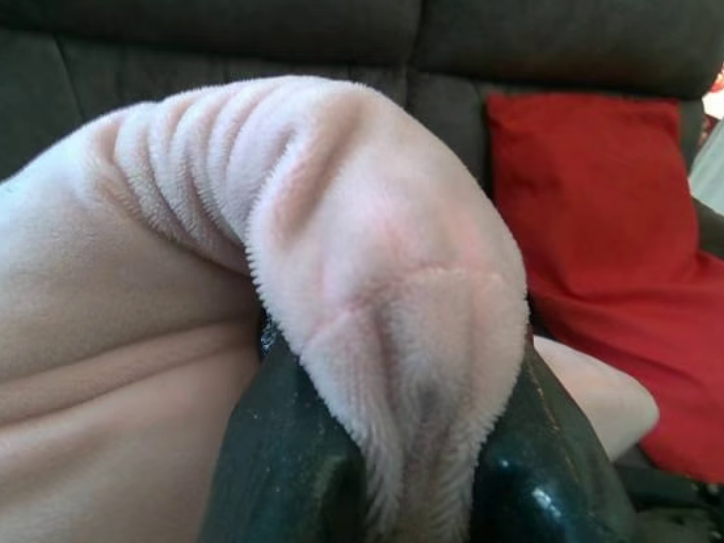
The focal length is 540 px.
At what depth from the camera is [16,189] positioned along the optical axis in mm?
88

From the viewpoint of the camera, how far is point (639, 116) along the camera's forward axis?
35.14 inches

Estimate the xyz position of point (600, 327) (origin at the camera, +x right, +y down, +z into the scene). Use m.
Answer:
(0.323, 0.075, 0.726)

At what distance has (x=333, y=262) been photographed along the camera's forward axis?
2.38 inches

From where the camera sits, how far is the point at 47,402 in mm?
82

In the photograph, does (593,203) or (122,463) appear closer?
(122,463)

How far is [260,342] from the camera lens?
0.10 meters

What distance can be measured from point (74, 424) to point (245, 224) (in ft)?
0.14

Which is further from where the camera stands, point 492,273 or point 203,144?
point 203,144

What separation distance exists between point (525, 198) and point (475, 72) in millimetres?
201

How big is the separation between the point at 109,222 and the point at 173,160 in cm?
1.5

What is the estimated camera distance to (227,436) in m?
0.06

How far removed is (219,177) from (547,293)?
74.5 cm

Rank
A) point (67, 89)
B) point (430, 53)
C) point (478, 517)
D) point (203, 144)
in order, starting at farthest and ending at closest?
1. point (430, 53)
2. point (67, 89)
3. point (203, 144)
4. point (478, 517)

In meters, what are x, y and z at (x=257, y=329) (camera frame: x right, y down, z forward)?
(-0.020, 0.011, 0.103)

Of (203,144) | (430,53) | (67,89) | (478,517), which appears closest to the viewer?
(478,517)

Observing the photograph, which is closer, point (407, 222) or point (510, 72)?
point (407, 222)

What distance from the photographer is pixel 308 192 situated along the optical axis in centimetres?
6.7

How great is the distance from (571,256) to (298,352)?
0.77 meters

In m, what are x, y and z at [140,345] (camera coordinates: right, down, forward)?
(-0.039, 0.013, 0.093)

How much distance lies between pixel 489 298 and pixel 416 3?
714 mm

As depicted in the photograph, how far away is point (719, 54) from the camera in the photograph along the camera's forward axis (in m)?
0.96

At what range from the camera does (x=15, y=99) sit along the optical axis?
47.9cm
